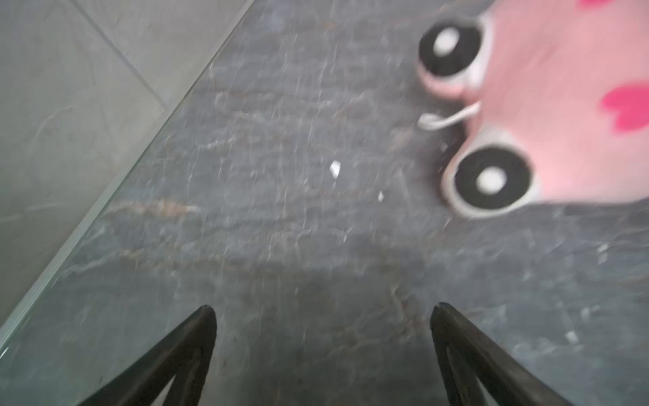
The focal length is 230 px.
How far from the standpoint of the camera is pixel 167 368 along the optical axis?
0.069 meters

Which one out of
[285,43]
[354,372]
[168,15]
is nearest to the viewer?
[354,372]

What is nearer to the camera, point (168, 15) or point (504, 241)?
point (504, 241)

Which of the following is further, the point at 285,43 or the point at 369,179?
the point at 285,43

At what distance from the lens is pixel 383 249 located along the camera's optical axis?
0.395 ft

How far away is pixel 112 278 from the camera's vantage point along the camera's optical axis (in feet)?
0.438

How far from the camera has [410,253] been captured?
11.8 centimetres

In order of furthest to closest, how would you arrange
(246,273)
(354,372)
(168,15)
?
(168,15) → (246,273) → (354,372)

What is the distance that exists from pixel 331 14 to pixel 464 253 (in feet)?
0.781

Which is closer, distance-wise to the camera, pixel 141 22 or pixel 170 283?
pixel 170 283

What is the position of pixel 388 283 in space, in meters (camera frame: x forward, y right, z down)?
(0.113, 0.032, 0.042)

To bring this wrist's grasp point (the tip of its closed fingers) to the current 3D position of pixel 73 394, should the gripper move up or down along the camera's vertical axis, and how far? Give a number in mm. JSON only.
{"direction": "down", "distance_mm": 40}

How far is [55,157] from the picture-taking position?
0.192 m

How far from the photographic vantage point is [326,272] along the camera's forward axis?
4.69 inches

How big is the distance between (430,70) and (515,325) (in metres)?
0.116

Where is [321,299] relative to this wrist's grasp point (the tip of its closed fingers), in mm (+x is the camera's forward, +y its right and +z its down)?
(18, -1, -1)

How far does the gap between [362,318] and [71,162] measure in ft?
0.895

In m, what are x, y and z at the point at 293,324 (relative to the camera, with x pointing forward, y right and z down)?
(0.110, -0.014, 0.059)

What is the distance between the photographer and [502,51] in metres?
0.094

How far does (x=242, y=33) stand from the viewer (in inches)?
9.34

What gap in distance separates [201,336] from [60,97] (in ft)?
0.776

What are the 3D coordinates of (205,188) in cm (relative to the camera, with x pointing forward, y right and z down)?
(15.4, -8.1, -0.4)

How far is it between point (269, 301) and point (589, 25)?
0.159 meters

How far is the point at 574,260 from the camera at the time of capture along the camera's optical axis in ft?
0.352

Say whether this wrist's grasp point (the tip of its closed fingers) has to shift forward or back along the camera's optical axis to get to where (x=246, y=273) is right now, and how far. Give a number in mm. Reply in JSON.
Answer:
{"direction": "forward", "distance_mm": 29}

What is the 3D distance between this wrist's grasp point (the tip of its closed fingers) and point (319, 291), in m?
0.021

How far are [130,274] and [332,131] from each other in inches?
5.90
